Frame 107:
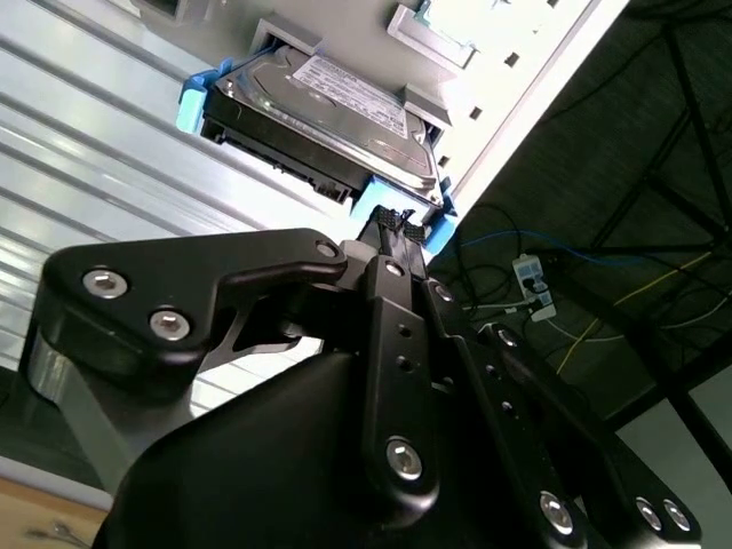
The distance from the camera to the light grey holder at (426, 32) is 26.9cm.
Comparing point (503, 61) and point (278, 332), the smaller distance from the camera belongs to point (278, 332).
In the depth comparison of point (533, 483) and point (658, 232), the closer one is point (533, 483).
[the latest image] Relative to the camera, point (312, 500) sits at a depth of 6.1cm.
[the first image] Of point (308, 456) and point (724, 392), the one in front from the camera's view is point (308, 456).
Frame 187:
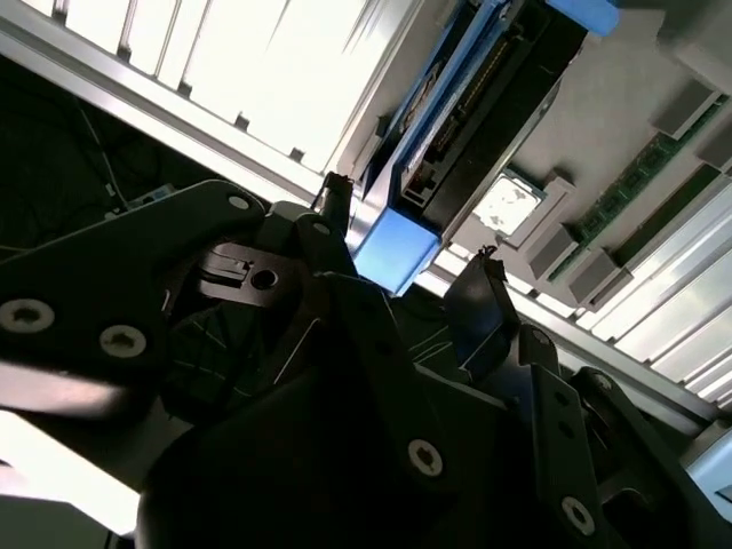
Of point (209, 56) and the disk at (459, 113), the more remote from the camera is point (209, 56).
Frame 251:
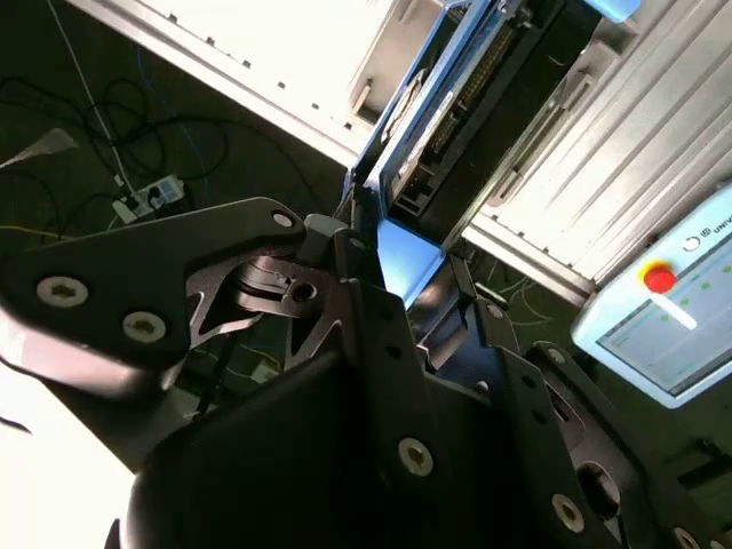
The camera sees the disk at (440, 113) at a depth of 13.1cm.
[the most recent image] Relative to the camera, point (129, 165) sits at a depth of 132.3cm.
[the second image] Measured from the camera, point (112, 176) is 116.6cm away.
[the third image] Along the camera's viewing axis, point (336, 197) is 136.8cm out.
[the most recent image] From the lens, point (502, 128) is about 12.8cm away.
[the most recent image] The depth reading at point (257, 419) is 6.7cm.
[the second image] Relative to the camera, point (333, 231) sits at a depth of 11.4cm.
